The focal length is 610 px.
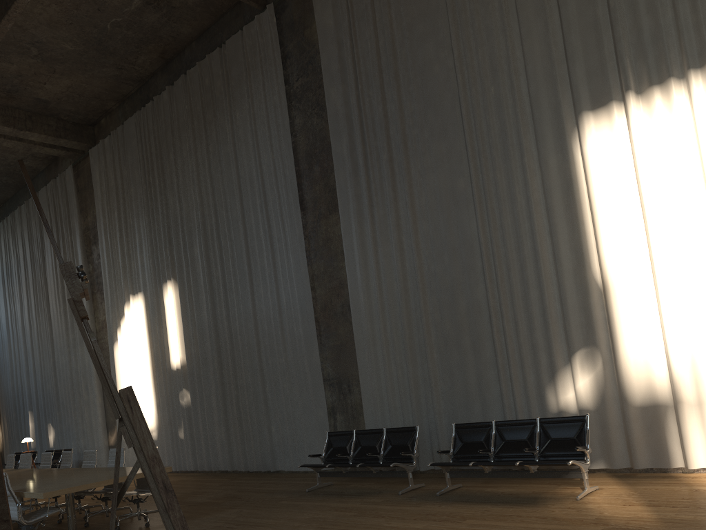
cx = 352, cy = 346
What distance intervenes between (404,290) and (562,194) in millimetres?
2731

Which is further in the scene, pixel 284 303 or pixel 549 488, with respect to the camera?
pixel 284 303

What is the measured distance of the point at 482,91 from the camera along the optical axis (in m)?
8.35

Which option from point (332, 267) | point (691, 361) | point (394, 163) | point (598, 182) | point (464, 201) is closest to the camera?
point (691, 361)

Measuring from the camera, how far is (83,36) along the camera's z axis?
12.5 metres

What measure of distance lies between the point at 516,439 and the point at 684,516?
2.32m

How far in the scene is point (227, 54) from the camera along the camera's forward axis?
1212 cm

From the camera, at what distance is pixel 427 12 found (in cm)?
893

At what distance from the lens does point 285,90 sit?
11.1 m

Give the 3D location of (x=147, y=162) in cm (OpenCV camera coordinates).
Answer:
(-485, -435, 1431)

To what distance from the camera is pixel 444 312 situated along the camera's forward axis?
351 inches

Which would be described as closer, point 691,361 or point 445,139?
point 691,361

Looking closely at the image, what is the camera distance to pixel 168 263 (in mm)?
13893

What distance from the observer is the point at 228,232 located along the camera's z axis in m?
12.3

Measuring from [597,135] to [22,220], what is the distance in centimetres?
1841

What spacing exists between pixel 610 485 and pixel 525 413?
157cm

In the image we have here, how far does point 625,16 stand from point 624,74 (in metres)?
0.73

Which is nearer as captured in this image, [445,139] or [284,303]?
[445,139]

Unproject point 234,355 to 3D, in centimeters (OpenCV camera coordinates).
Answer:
(-244, 16, 1242)

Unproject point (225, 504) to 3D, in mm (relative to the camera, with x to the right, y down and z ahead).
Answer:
(-1879, 2329, 8951)

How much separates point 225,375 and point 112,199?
6312 millimetres

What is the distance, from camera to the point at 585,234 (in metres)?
7.50

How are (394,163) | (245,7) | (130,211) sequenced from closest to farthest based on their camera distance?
1. (394,163)
2. (245,7)
3. (130,211)
